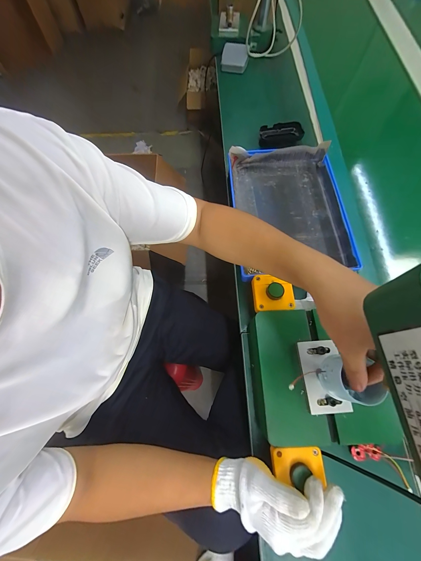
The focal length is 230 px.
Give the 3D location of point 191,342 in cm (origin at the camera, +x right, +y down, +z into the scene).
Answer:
(-4.6, 15.0, 55.8)

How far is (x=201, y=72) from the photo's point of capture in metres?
1.545

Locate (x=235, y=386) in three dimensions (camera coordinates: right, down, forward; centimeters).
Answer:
(5.7, 23.8, 51.4)

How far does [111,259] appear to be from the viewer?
1.106ft

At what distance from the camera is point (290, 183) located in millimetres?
550

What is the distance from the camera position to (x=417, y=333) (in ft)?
0.337

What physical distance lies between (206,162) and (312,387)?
1606mm

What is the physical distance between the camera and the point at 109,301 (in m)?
0.389

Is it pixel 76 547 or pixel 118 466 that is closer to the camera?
pixel 118 466

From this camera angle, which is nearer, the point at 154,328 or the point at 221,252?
the point at 221,252

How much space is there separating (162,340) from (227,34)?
3.032 ft

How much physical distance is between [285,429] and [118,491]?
10.22 inches

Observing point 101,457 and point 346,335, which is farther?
point 101,457

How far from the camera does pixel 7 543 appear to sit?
236 millimetres

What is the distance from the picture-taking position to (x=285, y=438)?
0.323m

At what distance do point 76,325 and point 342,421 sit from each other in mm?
400

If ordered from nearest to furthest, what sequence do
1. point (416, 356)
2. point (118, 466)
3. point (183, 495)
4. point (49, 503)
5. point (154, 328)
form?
point (416, 356), point (49, 503), point (183, 495), point (118, 466), point (154, 328)

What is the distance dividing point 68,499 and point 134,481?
0.084 m

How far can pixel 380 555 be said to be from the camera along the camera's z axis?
13.11 inches

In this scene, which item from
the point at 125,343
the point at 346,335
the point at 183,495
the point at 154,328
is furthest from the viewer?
the point at 154,328

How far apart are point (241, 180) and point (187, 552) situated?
914 mm

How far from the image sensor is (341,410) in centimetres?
32.2

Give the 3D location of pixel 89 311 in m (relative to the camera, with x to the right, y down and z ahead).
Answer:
(-0.183, 0.047, 0.346)
